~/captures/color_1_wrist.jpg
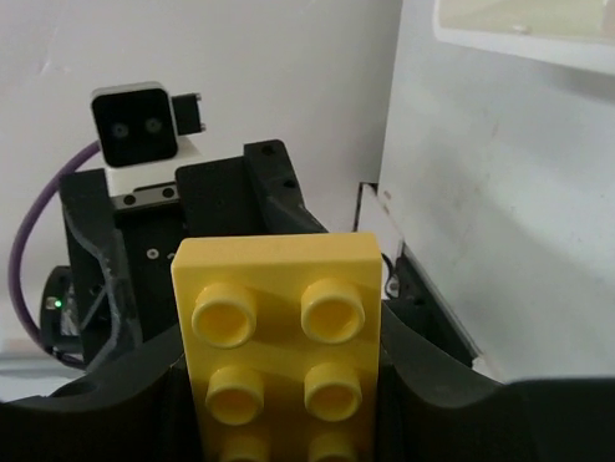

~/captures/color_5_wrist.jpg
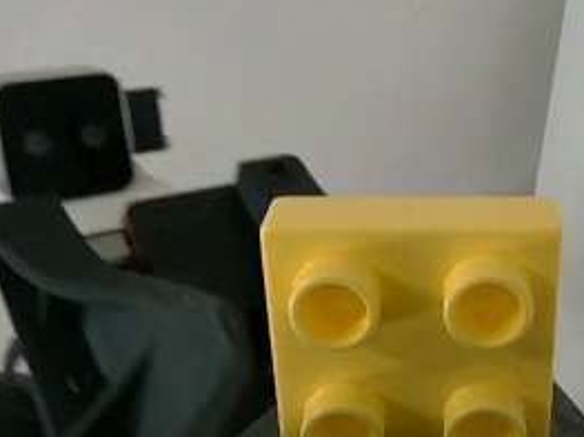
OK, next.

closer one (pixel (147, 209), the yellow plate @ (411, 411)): the yellow plate @ (411, 411)
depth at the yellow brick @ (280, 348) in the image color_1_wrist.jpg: 0.080m
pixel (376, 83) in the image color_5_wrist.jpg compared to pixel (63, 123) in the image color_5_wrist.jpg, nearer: pixel (63, 123) in the image color_5_wrist.jpg
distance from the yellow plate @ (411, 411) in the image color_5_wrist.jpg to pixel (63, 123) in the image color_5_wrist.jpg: 0.237m
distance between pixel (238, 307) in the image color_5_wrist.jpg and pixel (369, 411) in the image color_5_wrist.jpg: 0.187m
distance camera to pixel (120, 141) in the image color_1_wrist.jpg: 0.268m
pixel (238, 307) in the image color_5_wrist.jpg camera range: 0.283m
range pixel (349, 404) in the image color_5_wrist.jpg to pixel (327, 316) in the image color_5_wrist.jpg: 0.010m
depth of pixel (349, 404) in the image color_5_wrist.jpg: 0.097m
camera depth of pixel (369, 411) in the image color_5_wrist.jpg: 0.097m
